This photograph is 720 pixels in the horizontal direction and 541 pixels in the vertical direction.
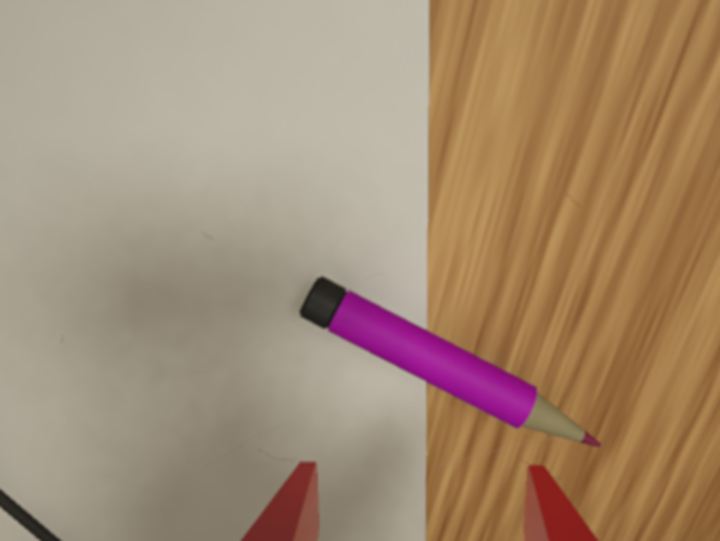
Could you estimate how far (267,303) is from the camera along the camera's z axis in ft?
0.645

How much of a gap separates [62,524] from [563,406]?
0.620 feet

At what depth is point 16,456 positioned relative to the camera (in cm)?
24.6

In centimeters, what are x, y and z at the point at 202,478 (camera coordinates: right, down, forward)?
(-5.3, 7.0, 23.1)

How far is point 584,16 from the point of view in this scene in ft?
0.481

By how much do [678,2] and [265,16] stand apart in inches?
3.83

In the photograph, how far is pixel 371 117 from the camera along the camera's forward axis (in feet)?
0.546

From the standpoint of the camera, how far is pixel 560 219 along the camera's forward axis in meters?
0.168

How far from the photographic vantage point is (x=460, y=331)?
0.615 ft

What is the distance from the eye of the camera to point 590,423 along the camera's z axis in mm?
190

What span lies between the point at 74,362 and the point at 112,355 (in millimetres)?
15

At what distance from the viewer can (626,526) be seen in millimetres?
202

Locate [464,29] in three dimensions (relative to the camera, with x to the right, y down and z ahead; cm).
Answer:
(2.5, -5.8, 15.4)

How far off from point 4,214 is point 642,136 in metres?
0.183

